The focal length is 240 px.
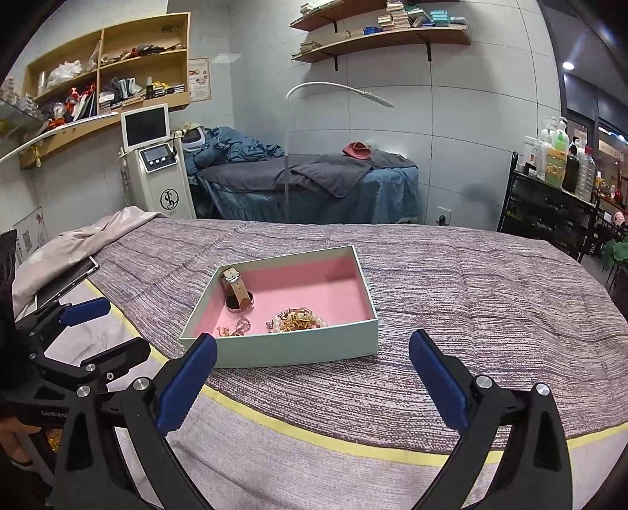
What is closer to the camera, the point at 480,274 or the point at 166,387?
the point at 166,387

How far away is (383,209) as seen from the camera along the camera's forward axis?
93.7 cm

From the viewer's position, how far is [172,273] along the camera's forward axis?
1.293ft

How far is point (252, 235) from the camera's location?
520mm

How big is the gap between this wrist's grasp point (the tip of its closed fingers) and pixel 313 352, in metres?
0.100

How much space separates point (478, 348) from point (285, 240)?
398mm

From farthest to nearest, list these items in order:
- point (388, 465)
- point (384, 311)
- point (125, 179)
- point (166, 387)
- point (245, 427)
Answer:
point (125, 179), point (384, 311), point (245, 427), point (388, 465), point (166, 387)

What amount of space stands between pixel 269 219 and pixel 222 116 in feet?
6.778

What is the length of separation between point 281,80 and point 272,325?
2.188 m

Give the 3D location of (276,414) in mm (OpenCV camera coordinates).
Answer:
(-33, 132, 181)

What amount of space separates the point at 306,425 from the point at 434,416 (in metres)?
0.107

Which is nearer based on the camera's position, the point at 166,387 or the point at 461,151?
the point at 166,387

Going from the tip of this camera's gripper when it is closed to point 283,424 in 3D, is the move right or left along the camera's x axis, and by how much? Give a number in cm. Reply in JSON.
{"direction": "left", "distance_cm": 2.7}

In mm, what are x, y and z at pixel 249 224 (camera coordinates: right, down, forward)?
(-164, -102, 594)

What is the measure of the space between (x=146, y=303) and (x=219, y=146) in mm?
1753

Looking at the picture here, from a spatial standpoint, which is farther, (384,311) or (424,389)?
(384,311)

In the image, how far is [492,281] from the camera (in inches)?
10.56

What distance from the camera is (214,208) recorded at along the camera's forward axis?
177.6 centimetres

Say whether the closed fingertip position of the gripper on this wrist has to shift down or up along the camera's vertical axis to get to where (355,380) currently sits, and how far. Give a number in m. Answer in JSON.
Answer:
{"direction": "down", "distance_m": 0.071}

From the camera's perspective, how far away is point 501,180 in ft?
2.922

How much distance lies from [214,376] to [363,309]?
0.187 m

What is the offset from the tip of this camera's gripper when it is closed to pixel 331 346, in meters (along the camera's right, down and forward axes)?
(0.015, 0.040, 0.084)

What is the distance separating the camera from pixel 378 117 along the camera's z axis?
1.258m

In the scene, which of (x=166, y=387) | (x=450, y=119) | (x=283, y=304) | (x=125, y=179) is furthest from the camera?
(x=125, y=179)

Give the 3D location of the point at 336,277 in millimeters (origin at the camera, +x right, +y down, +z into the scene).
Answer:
(32, 18, 344)

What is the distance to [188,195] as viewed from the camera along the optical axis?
1420 mm

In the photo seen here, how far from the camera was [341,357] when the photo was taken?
221 mm
